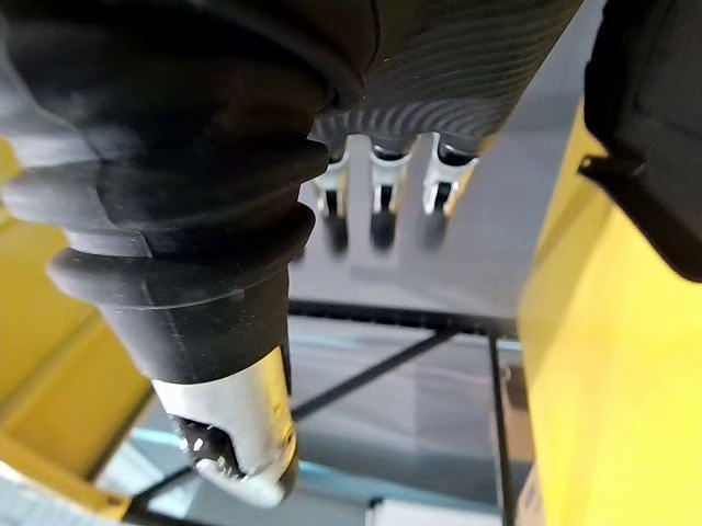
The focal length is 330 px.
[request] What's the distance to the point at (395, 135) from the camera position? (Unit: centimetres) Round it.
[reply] I'd say 11cm.
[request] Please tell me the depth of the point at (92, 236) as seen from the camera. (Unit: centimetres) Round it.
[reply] Close to 6cm.
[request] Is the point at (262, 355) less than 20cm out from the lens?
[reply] Yes.
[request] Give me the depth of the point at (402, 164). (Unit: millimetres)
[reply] 145mm from the camera.
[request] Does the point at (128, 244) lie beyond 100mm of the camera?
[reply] No.
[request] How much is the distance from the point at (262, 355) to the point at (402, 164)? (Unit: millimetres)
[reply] That's roughly 103mm.
